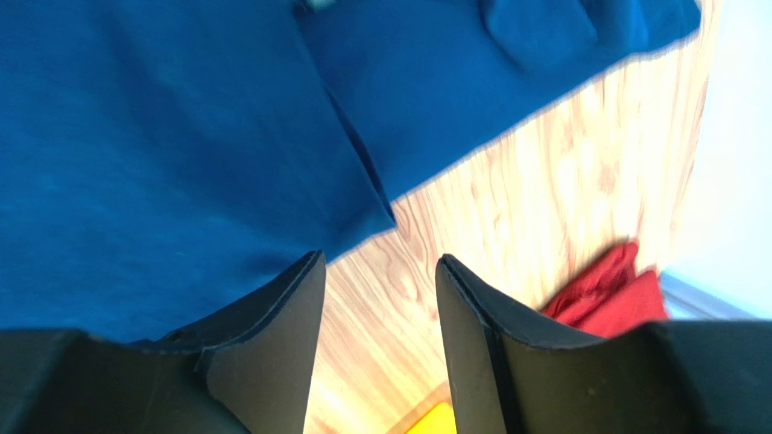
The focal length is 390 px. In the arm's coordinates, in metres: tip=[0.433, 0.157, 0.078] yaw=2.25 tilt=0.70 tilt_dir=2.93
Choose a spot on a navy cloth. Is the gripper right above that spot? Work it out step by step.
Navy cloth: pixel (191, 169)
Spot straight below the gripper: (351, 236)
Gap right in the picture ~ -0.054 m
Gap up in the picture ~ 0.036 m
Picture right, in the arm's axes = (cos(yaw), sin(yaw)) = (cos(2.25), sin(2.25)) = (-0.628, 0.778)
Picture up, in the arm's axes = (-sin(yaw), cos(yaw)) = (-0.778, -0.628)
Move = gap right * picture right + gap up * picture up = -0.054 * (-0.628, 0.778) + 0.036 * (-0.778, -0.628) = (0.006, -0.065) m
Target = tip + move = (0.433, 0.157) + (0.006, -0.065) = (0.439, 0.092) m
Distance to move = sqrt(0.006**2 + (-0.065)**2) = 0.065 m
Lined up (within 0.02 m)? 0.065 >= 0.02, so no
